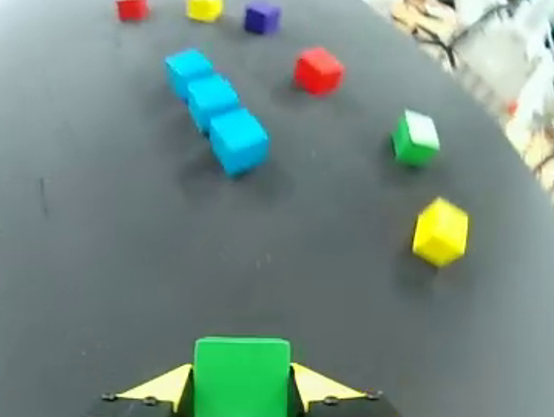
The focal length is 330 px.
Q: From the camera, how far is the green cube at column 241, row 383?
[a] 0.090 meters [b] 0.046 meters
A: [a] 0.090 meters
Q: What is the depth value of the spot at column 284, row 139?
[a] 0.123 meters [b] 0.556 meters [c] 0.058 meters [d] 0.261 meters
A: [d] 0.261 meters
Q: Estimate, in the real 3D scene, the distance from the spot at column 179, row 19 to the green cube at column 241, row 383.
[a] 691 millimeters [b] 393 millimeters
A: [b] 393 millimeters
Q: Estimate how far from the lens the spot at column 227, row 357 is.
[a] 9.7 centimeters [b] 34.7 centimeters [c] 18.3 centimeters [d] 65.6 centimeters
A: [a] 9.7 centimeters
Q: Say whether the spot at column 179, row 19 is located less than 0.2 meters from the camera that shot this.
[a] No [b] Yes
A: [a] No
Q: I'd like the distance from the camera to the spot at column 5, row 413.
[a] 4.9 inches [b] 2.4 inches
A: [a] 4.9 inches
